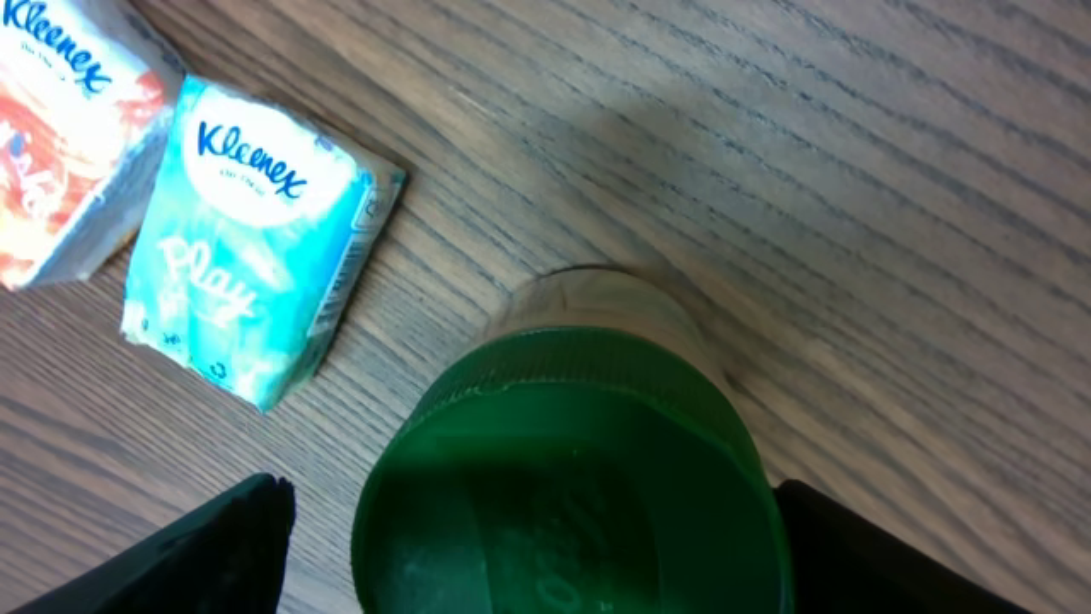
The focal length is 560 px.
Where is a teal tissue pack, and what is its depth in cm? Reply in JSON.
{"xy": [275, 195], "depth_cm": 13.3}
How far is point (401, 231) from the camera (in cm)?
15.9
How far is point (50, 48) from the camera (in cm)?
13.0
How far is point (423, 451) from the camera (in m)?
0.077
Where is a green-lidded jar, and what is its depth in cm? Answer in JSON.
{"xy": [566, 497], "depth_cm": 7.6}
